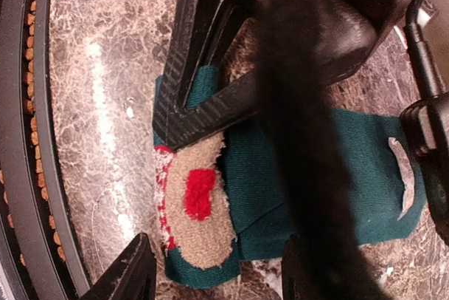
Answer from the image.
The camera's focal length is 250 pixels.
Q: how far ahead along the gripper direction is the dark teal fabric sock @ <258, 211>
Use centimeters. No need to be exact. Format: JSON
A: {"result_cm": 3}
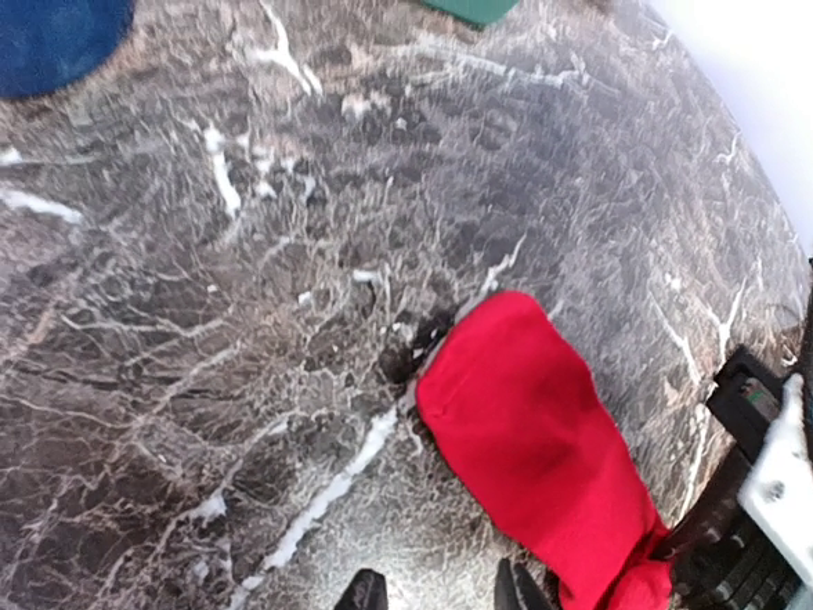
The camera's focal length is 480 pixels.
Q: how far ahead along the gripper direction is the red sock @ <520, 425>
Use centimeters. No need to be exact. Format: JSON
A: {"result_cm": 8}
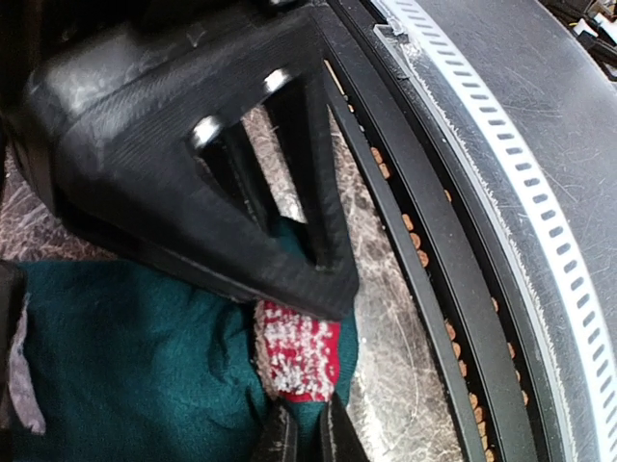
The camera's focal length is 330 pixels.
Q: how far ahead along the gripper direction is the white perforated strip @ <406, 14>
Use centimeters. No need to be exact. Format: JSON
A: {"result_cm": 20}
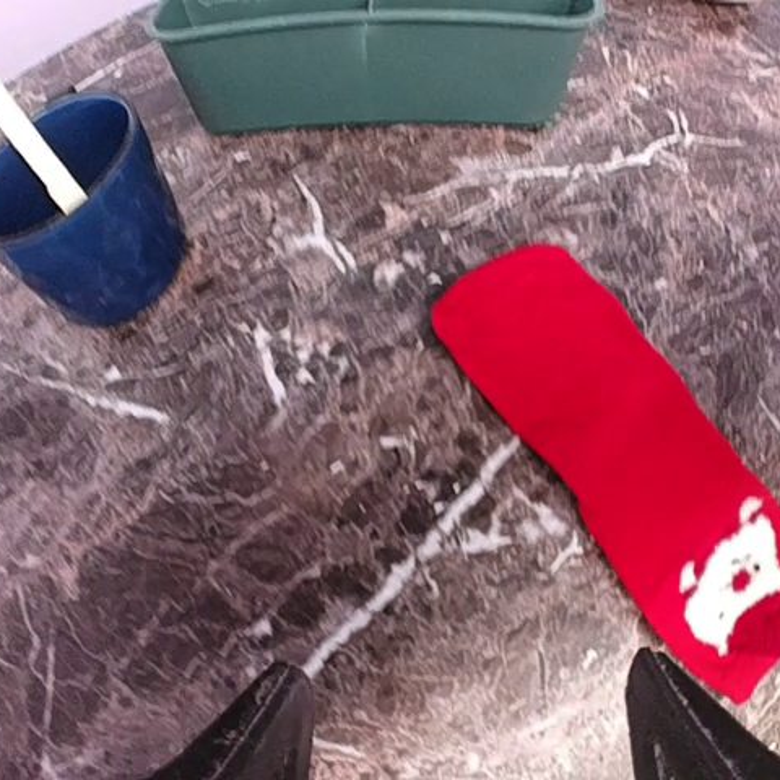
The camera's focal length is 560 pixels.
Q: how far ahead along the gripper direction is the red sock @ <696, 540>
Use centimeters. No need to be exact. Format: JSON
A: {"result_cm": 11}
